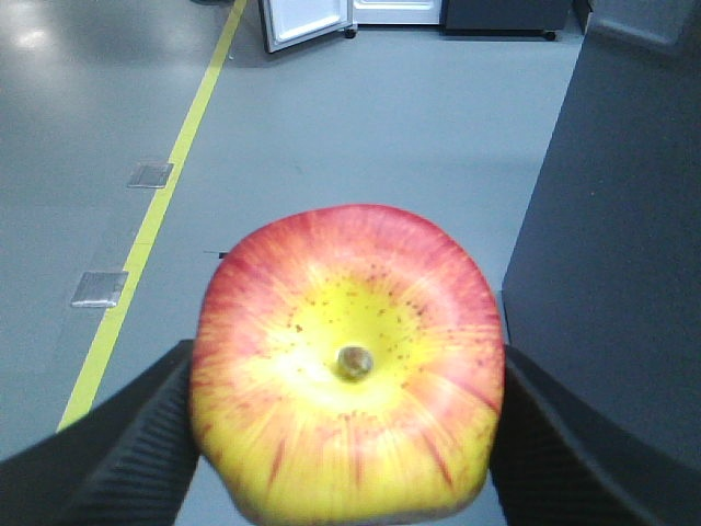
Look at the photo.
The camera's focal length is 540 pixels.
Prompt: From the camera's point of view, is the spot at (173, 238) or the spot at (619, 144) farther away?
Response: the spot at (173, 238)

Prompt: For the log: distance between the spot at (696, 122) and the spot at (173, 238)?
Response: 51in

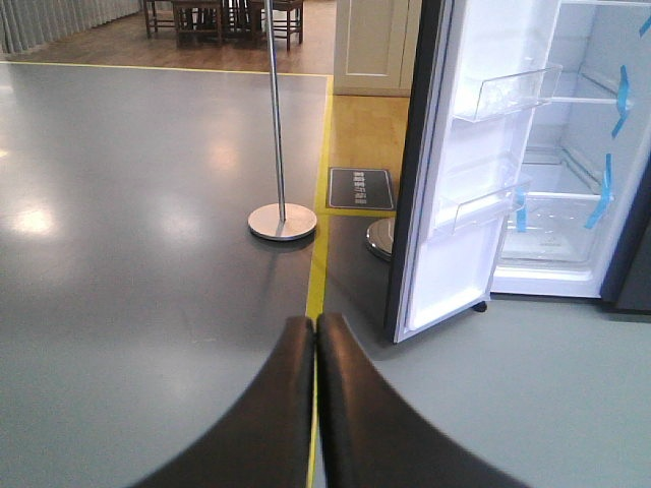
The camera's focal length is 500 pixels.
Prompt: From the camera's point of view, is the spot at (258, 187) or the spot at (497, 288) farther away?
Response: the spot at (258, 187)

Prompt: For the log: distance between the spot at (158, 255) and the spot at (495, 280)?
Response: 45in

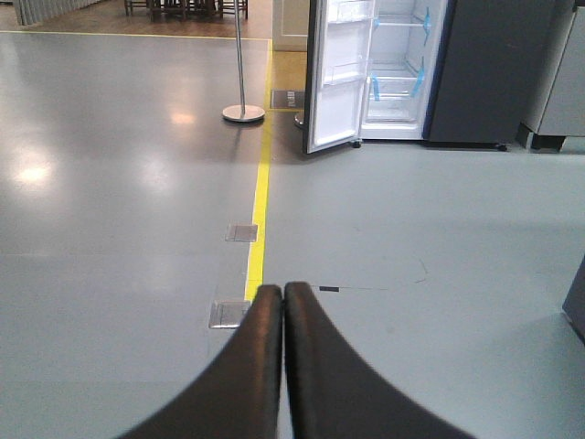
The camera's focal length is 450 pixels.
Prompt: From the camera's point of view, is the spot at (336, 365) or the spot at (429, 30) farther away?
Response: the spot at (429, 30)

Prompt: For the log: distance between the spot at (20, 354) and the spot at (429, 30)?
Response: 88in

